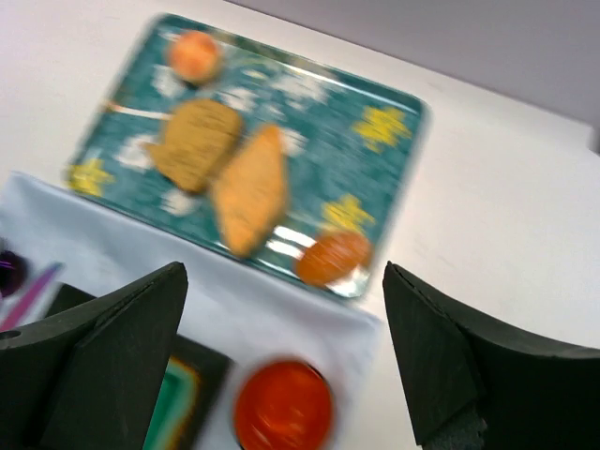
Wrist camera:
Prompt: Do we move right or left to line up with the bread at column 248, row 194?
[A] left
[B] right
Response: [A] left

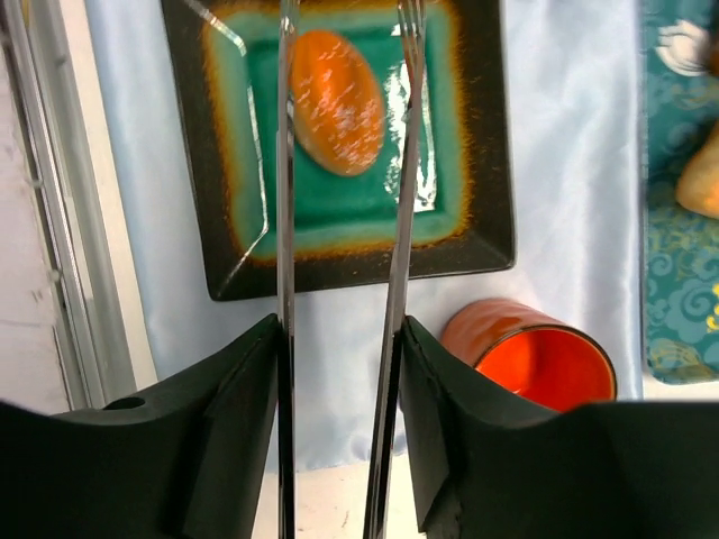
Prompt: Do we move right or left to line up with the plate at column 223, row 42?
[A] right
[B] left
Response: [B] left

